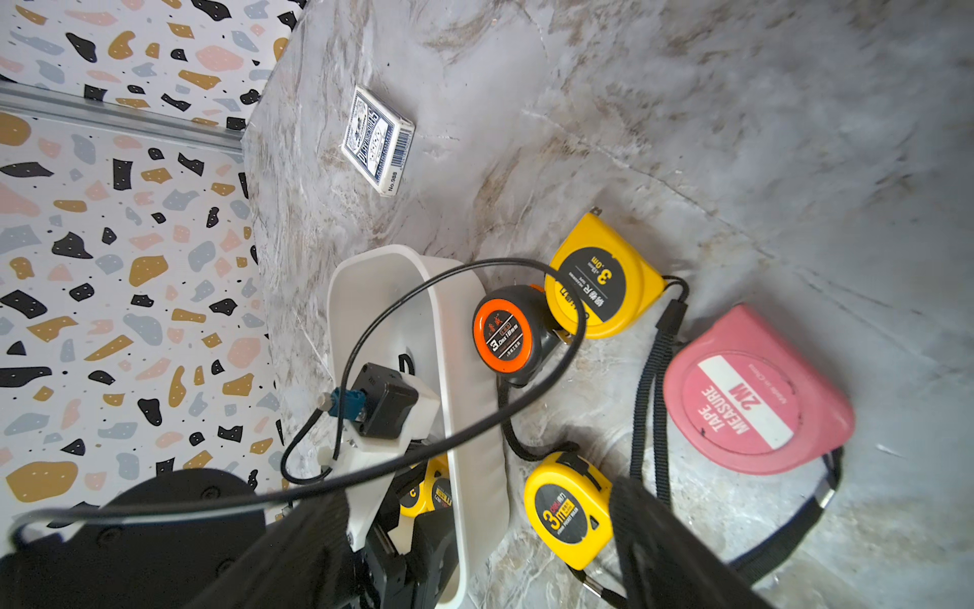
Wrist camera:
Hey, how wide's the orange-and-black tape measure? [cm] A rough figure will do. about 6 cm
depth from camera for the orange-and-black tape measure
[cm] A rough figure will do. about 22 cm
